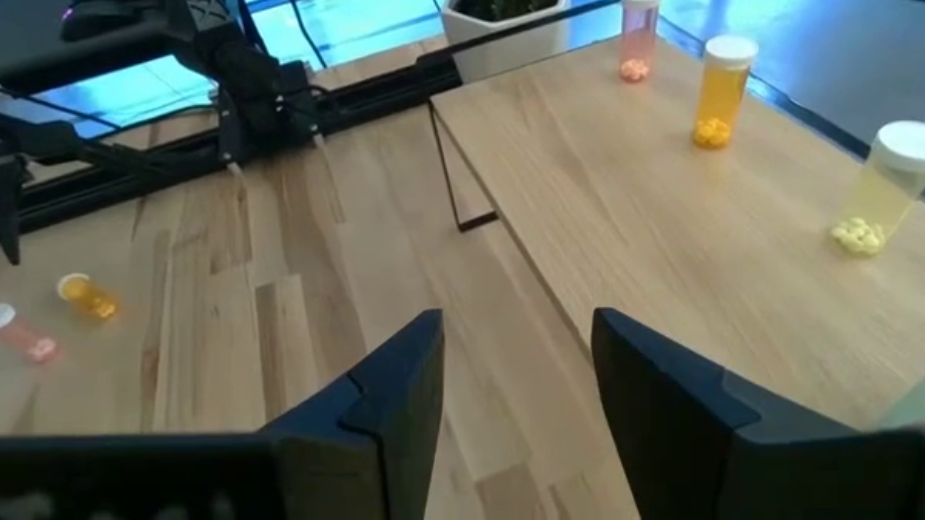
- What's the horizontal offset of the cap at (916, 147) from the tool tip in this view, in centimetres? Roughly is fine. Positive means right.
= 17
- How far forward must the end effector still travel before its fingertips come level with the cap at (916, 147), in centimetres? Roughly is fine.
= 10
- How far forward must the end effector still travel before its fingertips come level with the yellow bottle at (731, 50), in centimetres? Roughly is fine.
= 19
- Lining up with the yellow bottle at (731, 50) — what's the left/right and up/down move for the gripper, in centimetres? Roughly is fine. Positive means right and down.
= [13, -6]
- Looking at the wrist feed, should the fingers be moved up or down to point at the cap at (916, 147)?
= up
